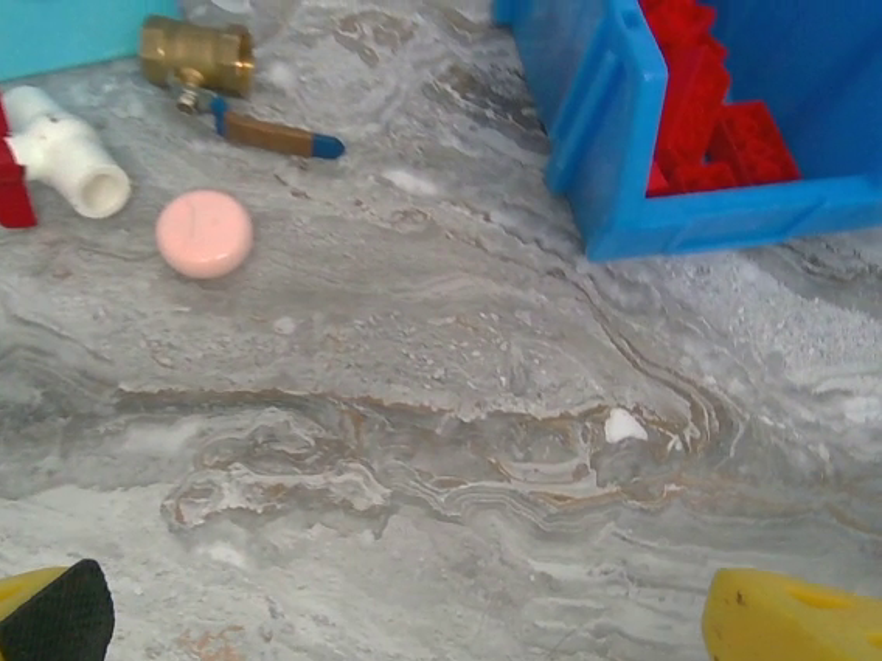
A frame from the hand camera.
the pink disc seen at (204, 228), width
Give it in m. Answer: Somewhere near 0.047 m.
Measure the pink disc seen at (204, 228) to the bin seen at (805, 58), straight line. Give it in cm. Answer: It comes to 33.8 cm.
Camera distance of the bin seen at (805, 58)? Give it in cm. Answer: The depth is 33.0 cm.
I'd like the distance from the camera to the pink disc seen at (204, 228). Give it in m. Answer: 0.311 m or so.
